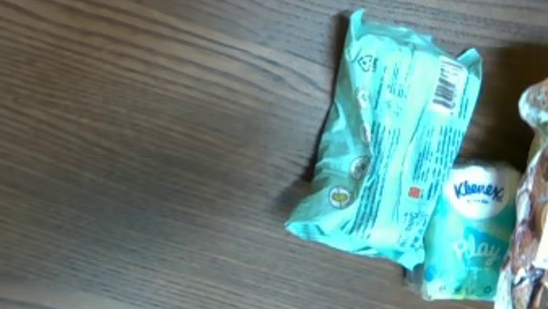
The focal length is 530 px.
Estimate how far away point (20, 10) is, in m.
0.273
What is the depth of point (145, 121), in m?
0.287
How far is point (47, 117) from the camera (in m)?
0.282
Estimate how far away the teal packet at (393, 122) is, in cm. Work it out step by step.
True size ≈ 11.9 cm
Opposite edges: (353, 252), (421, 34)
Apparent size = sqrt((421 - 353)^2 + (252 - 34)^2) = 228 px
Distance = focal length * true size / apparent size = 530 * 11.9 / 228 = 27.7 cm
